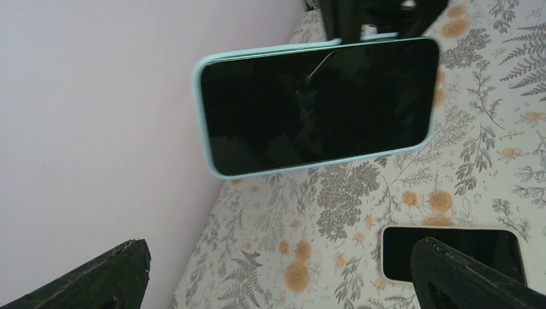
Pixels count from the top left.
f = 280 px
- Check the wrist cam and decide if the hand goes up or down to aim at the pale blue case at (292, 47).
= up
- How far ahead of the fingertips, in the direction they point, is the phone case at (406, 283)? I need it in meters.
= 0.184
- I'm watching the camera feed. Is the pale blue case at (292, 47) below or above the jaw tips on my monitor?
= above
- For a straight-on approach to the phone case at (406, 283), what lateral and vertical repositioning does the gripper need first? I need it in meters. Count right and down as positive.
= 0.167, 0.232
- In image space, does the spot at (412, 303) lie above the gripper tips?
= no
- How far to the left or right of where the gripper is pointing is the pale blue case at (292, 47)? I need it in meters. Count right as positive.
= 0.007
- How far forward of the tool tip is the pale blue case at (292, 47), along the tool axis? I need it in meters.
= 0.097
